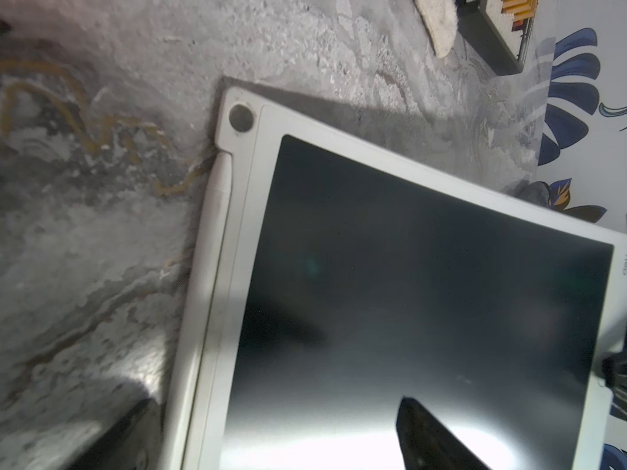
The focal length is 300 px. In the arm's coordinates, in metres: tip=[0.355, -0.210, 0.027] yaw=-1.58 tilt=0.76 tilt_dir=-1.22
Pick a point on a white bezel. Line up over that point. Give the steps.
White bezel: pixel (253, 147)
Spot straight below the gripper: (265, 407)
Error right in the image ≈ 0.007 m, after correcting for the viewing angle (in raw pixels, the point is left of the landing spot)
Error up in the image ≈ 0.080 m
Image right, in the arm's axes = (cos(yaw), sin(yaw)) = (cos(-1.58), sin(-1.58)) = (-0.009, -1.000)
Image up, in the arm's axes = (-sin(yaw), cos(yaw)) = (1.000, -0.009)
Move = error right * image right + error up * image up = 0.007 * (-0.009, -1.000) + 0.080 * (1.000, -0.009) = (0.080, -0.008) m
New position = tip + move = (0.355, -0.210) + (0.080, -0.008) = (0.435, -0.218) m
Length of the move = sqrt(0.080^2 + (-0.008)^2) = 0.080 m
Lined up before moving (within 0.02 m)? 0.080 >= 0.02, so no
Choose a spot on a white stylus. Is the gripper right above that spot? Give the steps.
White stylus: pixel (217, 195)
Spot straight below the gripper: (265, 407)
Error right in the image ≈ -0.006 m
Error up in the image ≈ 0.066 m
Image right, in the arm's axes = (cos(yaw), sin(yaw)) = (cos(-1.58), sin(-1.58)) = (-0.009, -1.000)
Image up, in the arm's axes = (-sin(yaw), cos(yaw)) = (1.000, -0.009)
Move = error right * image right + error up * image up = -0.006 * (-0.009, -1.000) + 0.066 * (1.000, -0.009) = (0.066, 0.005) m
New position = tip + move = (0.355, -0.210) + (0.066, 0.005) = (0.421, -0.205) m
Length of the move = sqrt(0.066^2 + 0.005^2) = 0.066 m
Lined up (within 0.02 m)? 0.066 >= 0.02, so no
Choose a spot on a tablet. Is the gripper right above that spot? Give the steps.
Tablet: pixel (382, 282)
Spot straight below the gripper: (265, 407)
Error right in the image ≈ 0.057 m
Error up in the image ≈ 0.032 m
Image right, in the arm's axes = (cos(yaw), sin(yaw)) = (cos(-1.58), sin(-1.58)) = (-0.009, -1.000)
Image up, in the arm's axes = (-sin(yaw), cos(yaw)) = (1.000, -0.009)
Move = error right * image right + error up * image up = 0.057 * (-0.009, -1.000) + 0.032 * (1.000, -0.009) = (0.031, -0.057) m
New position = tip + move = (0.355, -0.210) + (0.031, -0.057) = (0.386, -0.267) m
Length of the move = sqrt(0.031^2 + (-0.057)^2) = 0.065 m
Lined up (within 0.02 m)? 0.065 >= 0.02, so no
